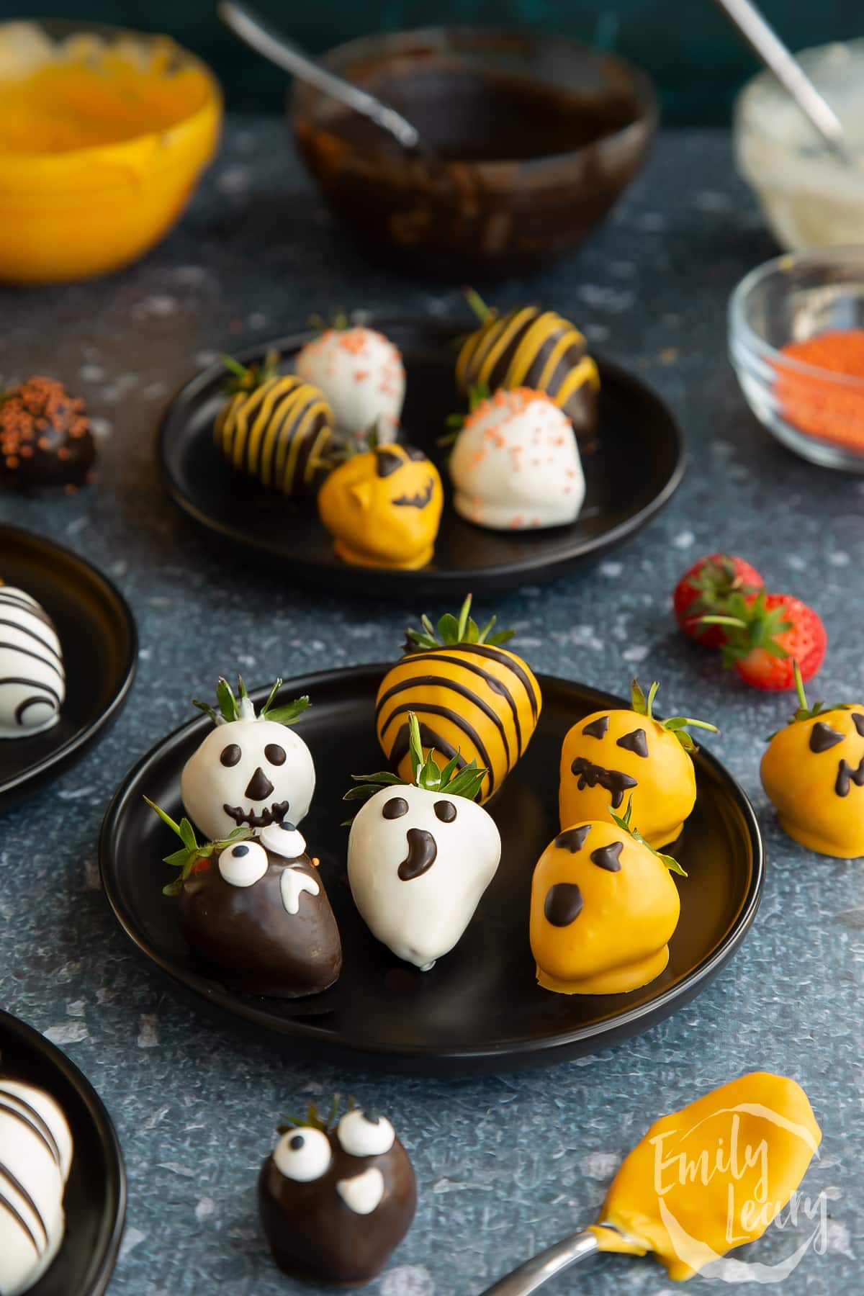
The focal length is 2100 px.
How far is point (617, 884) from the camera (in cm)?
51.8
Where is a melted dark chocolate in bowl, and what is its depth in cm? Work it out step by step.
Position in the image: (486, 116)
Edge pixels: (335, 116), (633, 118)
Size in the image = sqrt((633 - 335)**2 + (118 - 116)**2) = 298 px
True size ~ 12.8 cm
Depth = focal length * true size / size in the image = 2100 * 12.8 / 298 = 90.2 cm
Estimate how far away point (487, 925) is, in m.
0.55
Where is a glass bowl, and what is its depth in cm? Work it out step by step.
Position in the image: (479, 144)
Edge pixels: (303, 157), (653, 134)
Size in the image = sqrt((653 - 303)**2 + (157 - 134)**2) = 351 px
True size ~ 14.2 cm
Depth = focal length * true size / size in the image = 2100 * 14.2 / 351 = 85.0 cm
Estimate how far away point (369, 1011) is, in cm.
52.6
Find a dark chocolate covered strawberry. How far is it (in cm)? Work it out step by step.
Position in the image: (257, 909)
Edge pixels: (150, 803), (324, 989)
Size in the image = sqrt((324 - 150)**2 + (989 - 803)**2) = 255 px
True size ~ 6.3 cm
Depth = focal length * true size / size in the image = 2100 * 6.3 / 255 = 51.9 cm
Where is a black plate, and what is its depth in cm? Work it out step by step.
Position in the image: (494, 946)
Edge pixels: (105, 879), (747, 926)
Size in the image = sqrt((747 - 105)**2 + (926 - 879)**2) = 644 px
True size ~ 16.7 cm
Depth = focal length * true size / size in the image = 2100 * 16.7 / 644 = 54.5 cm
